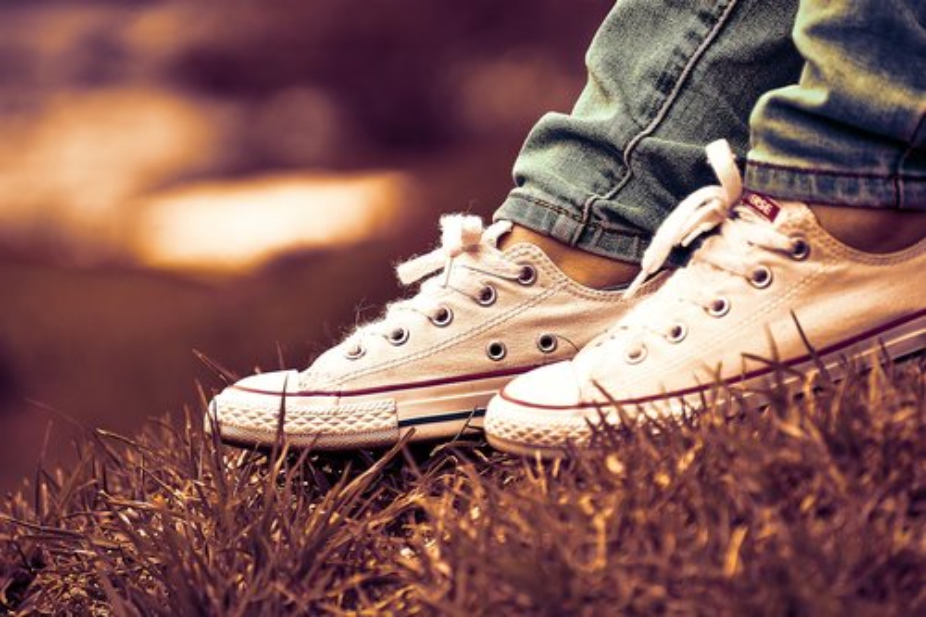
sensor-to-canvas sneaker near <428, 349> distance (inches) = 31.2
the white rubber sole near <354, 414> distance from lens (inches) = 30.9
distance between the rolled jean cuff near <573, 226> and the white rubber sole near <354, 414> (inches) = 4.9
3D dist the spot at <612, 54> to the canvas sneaker near <428, 349> (inches) = 6.1
distance the spot at <699, 354> to the spot at <510, 432> (inches) = 3.2
depth reading for the rolled jean cuff near <573, 226> (inches) = 31.1
